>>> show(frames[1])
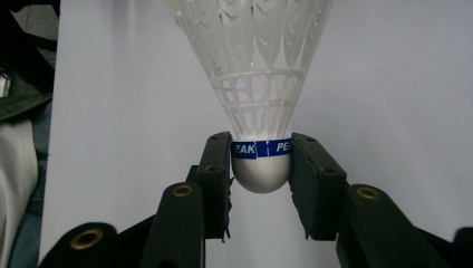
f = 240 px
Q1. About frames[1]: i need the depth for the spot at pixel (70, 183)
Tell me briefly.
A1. Approximately 8.7 inches.

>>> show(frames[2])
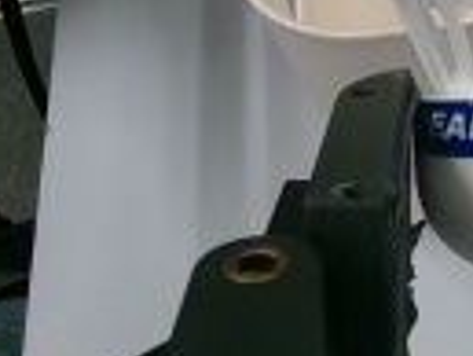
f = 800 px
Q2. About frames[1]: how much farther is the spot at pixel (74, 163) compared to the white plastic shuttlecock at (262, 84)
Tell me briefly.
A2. 5.9 inches, approximately.

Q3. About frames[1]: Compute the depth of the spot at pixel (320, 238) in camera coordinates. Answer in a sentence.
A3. That's 3.0 inches.

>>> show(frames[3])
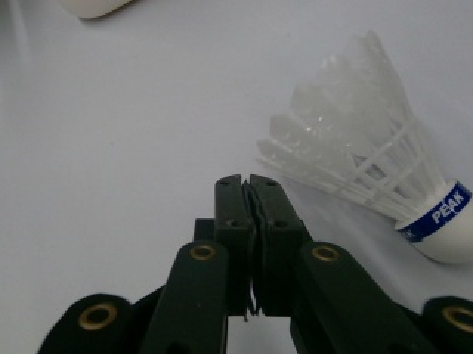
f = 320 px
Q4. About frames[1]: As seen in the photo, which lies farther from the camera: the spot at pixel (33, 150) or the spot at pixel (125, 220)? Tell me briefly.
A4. Looks like the spot at pixel (33, 150).

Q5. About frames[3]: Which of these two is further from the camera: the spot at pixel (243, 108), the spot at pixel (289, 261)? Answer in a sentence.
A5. The spot at pixel (243, 108), it's more distant.

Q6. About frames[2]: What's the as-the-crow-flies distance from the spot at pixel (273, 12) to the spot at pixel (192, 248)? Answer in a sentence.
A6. I get 6.7 inches.

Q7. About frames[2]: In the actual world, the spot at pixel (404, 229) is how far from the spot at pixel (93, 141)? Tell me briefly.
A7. roughly 11.9 inches

